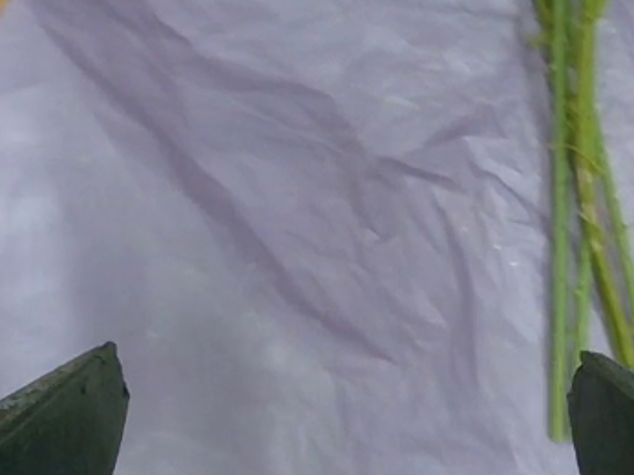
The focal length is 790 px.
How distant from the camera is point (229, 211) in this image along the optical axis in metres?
0.28

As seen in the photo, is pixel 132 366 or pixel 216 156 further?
pixel 216 156

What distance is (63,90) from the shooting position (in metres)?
0.27

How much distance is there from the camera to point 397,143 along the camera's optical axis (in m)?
0.33

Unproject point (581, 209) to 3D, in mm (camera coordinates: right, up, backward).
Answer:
(111, 12, -327)

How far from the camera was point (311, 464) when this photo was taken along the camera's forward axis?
270 millimetres

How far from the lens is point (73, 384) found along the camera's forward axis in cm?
12.2

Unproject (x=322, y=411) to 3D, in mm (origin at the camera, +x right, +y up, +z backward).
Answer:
(2, -61, -274)

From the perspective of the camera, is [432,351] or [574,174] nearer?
[432,351]

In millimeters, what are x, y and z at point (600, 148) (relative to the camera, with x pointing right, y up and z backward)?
(120, 37, -331)

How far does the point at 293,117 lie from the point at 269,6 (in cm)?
5.2

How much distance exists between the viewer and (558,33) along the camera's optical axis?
328 millimetres

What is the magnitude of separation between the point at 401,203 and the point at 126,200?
0.11 m

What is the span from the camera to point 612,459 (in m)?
0.12

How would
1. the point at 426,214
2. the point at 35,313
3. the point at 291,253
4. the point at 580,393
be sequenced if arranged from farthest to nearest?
1. the point at 426,214
2. the point at 291,253
3. the point at 35,313
4. the point at 580,393

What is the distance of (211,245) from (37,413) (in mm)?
162

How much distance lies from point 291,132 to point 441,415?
12.5 centimetres

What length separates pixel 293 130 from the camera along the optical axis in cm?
31.6

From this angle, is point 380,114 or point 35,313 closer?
point 35,313

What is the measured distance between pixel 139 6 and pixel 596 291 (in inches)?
8.69

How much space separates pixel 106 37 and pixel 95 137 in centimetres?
4.6

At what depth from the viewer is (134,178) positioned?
0.873 feet

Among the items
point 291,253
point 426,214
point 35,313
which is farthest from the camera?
point 426,214
